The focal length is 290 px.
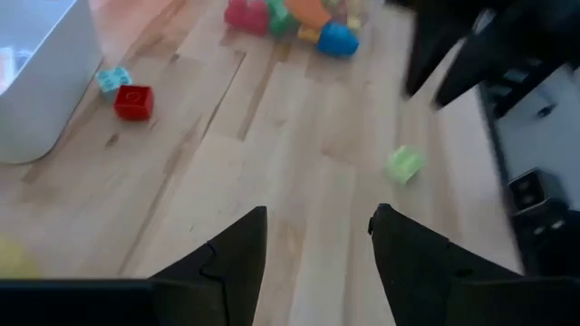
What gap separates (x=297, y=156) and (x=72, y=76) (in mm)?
249

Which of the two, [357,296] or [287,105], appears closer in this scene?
[357,296]

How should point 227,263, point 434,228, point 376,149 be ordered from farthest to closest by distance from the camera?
point 376,149, point 434,228, point 227,263

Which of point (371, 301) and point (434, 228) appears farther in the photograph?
point (434, 228)

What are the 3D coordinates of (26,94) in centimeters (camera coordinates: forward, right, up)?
(23.8, -21.7, 5.8)

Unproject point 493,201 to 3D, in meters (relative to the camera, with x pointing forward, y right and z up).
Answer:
(0.350, 0.242, -0.043)

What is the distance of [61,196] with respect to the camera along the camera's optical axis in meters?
0.26

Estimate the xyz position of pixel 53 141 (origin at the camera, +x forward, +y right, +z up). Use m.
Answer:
(0.282, -0.233, 0.023)

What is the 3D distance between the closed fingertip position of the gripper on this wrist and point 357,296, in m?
0.19

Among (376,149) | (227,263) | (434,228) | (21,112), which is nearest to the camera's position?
(227,263)

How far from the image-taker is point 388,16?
55.5 centimetres

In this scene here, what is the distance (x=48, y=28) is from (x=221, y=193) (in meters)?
0.29

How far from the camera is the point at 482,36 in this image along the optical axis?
241 millimetres

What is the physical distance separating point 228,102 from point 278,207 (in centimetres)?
15.0

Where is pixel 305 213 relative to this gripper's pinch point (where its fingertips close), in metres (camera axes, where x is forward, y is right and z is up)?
(0.187, 0.003, -0.029)

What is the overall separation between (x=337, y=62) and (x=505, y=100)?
1.657ft

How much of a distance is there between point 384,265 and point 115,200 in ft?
0.85

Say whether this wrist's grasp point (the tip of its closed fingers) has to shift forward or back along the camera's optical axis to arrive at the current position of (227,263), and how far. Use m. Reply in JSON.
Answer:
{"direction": "back", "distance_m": 0.045}

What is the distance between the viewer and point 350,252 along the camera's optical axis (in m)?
0.28

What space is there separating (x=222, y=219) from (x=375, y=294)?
15.6 cm

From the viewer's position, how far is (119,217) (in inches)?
10.25

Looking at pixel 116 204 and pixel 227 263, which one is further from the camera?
pixel 116 204

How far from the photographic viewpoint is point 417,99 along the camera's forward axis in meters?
0.43

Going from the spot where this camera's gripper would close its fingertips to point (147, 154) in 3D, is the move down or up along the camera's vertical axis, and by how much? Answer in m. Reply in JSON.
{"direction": "up", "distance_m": 0.031}

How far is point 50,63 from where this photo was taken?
10.31 inches

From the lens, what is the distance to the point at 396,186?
1.102ft

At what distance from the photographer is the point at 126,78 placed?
0.32 m
